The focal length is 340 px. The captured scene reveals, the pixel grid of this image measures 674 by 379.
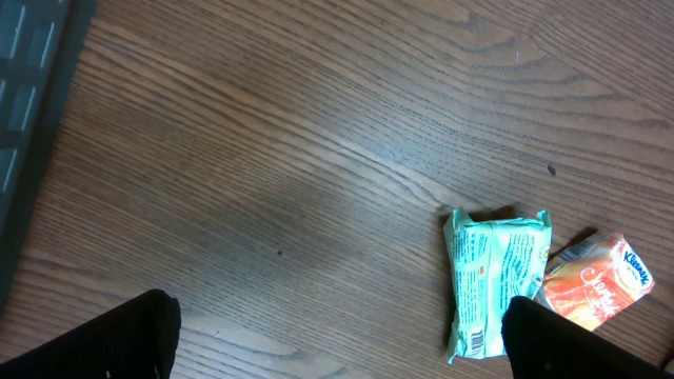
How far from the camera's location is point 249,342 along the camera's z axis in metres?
0.26

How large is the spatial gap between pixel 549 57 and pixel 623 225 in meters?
0.15

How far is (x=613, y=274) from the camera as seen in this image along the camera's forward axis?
0.811ft

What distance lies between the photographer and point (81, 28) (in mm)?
224

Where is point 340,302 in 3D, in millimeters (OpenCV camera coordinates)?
(2, 86, 264)

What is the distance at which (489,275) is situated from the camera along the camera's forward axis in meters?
0.24

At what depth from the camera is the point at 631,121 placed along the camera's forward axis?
0.27m

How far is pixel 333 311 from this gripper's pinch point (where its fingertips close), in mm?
179

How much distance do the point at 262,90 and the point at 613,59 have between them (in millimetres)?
268

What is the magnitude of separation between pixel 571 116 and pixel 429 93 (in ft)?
0.38

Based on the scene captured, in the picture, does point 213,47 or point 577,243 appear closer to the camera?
point 213,47

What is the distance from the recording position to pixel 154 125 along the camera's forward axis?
0.24 meters

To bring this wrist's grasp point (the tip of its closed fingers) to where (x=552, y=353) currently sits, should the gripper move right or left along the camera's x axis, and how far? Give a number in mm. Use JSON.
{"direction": "right", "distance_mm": 48}

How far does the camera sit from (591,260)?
0.25 m

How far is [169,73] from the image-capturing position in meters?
0.23

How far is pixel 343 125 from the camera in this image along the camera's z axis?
0.815ft

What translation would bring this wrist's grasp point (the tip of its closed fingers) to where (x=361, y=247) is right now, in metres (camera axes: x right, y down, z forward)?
(0.019, 0.010, 0.165)

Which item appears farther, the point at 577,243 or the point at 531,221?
the point at 577,243

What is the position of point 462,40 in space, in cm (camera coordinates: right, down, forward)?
(9.1, -11.0, 24.9)

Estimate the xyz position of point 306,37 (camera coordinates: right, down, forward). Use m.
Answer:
(-0.022, -0.108, 0.239)

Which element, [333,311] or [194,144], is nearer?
[194,144]

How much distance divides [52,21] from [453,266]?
0.31m

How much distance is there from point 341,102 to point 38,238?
9.28 inches

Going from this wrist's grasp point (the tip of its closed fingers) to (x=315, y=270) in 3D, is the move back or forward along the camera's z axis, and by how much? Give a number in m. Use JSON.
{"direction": "forward", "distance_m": 0.164}

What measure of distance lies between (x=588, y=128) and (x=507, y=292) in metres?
0.14
